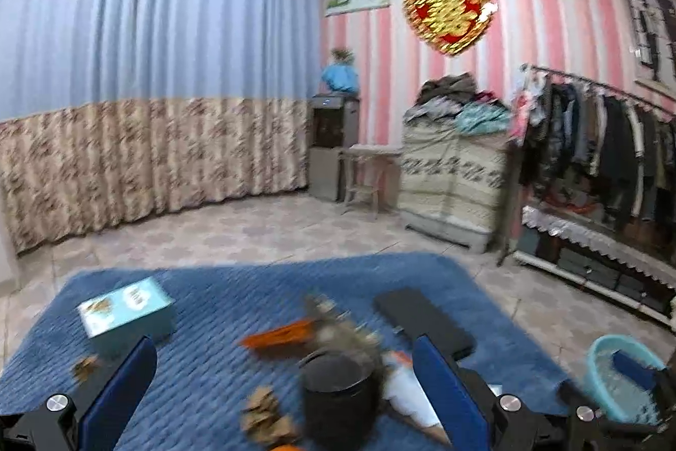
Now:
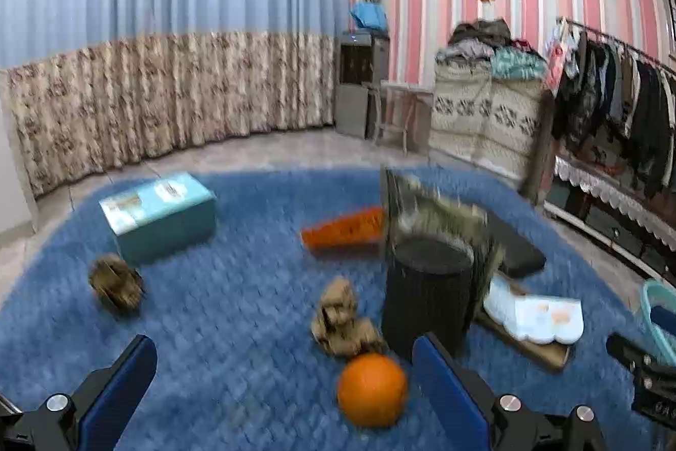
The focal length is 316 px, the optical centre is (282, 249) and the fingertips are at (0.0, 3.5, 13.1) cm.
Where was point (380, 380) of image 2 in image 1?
out of view
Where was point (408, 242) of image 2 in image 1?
[319, 357]
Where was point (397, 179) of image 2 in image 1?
[315, 304]
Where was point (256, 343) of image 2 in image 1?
[201, 431]
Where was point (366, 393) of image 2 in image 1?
out of view
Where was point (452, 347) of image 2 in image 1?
[356, 439]
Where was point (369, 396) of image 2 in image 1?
out of view
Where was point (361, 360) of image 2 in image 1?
[276, 450]
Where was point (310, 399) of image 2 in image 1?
out of view
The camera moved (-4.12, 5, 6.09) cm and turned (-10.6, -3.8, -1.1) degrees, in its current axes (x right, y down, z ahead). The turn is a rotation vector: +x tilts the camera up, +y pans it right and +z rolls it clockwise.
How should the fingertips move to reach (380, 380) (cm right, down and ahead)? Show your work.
Match in image 1: out of view, so can't triangulate
Depth by eye ≈ 16.0 cm
Right of the camera ≈ 5.5 cm
Down from the camera ≈ 7.3 cm
Offset = (right, down, depth) - fingertips = (5.5, 7.3, 16.0) - (0.0, 3.5, 13.1) = (5.5, 3.8, 2.9) cm
Between the fingers? no
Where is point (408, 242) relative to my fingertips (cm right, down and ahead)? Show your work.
Match in image 1: (319, 357)
Lens distortion: too large to triangulate
Depth by eye ≈ 20.1 cm
Right of the camera ≈ 8.5 cm
Down from the camera ≈ -0.5 cm
Offset = (right, down, depth) - fingertips = (8.5, -0.5, 20.1) - (0.0, 3.5, 13.1) = (8.5, -4.0, 7.0) cm
Between the fingers? no
